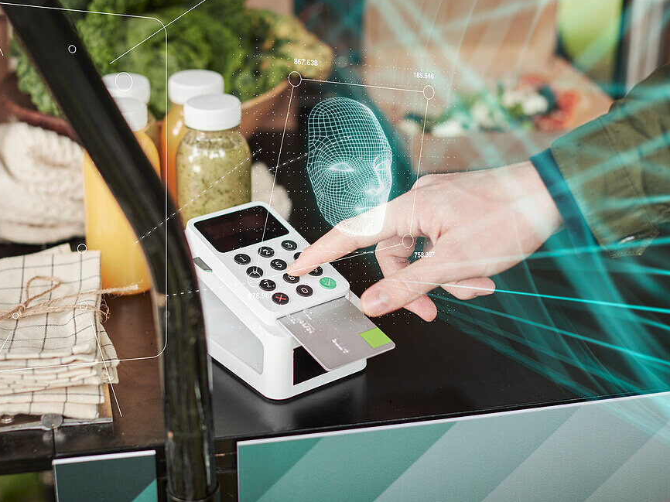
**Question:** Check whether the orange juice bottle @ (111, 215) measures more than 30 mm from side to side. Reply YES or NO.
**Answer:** YES

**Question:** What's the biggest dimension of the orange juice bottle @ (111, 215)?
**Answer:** Around 158 mm

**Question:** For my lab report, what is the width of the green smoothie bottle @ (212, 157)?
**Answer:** Around 59 mm

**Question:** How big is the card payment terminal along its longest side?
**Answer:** Around 159 mm

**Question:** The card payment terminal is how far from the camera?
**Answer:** Around 762 mm

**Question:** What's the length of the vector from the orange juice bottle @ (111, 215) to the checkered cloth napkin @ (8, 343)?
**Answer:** Around 154 mm

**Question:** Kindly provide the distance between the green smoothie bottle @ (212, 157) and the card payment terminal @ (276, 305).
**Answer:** Around 147 mm

